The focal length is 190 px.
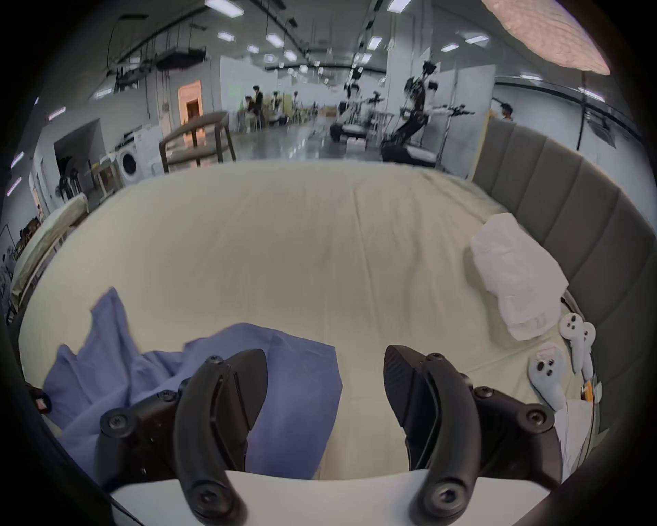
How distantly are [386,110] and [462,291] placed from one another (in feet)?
12.240

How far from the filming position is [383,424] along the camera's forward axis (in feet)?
0.463

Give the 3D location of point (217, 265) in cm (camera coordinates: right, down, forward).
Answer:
(-17.7, 0.3, 27.5)

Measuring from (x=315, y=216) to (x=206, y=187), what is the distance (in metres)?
0.401

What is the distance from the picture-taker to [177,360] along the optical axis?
0.162m

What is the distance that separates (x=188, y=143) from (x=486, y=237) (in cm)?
769.1

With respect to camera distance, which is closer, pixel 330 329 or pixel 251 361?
pixel 251 361

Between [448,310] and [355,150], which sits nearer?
[448,310]

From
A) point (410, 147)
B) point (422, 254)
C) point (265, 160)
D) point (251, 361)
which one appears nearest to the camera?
point (251, 361)

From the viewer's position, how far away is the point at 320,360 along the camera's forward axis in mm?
184

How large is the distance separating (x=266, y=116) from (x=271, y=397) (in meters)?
7.167

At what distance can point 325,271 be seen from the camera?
0.279 meters

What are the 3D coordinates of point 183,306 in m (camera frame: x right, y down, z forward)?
(-0.202, 0.059, 0.217)

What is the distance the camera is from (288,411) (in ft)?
0.469

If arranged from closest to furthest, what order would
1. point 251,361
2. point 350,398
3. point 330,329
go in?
point 251,361 → point 350,398 → point 330,329

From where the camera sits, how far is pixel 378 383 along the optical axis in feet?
0.566

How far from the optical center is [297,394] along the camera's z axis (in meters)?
0.156

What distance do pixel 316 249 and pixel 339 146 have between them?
3.427 metres

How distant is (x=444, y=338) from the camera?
0.680 ft

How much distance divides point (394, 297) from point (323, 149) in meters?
3.246

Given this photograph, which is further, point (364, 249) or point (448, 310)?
point (364, 249)

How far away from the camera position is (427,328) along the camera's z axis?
21.8 centimetres

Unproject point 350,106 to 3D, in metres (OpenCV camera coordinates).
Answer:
(0.395, -2.859, 2.786)
